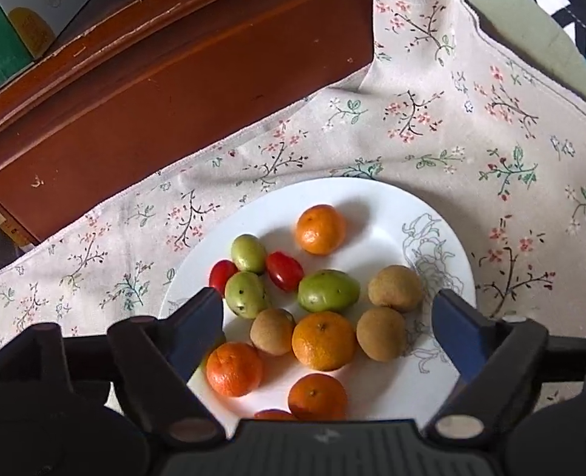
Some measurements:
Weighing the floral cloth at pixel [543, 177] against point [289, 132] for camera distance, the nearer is the floral cloth at pixel [543, 177].
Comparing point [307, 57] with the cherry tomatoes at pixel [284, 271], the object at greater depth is point [307, 57].
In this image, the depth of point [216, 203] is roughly 0.361 meters.
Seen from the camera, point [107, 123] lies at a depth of 0.363 meters.
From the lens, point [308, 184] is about 0.324 meters away.
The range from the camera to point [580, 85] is 0.178 meters.
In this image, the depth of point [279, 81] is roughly 0.372 meters.
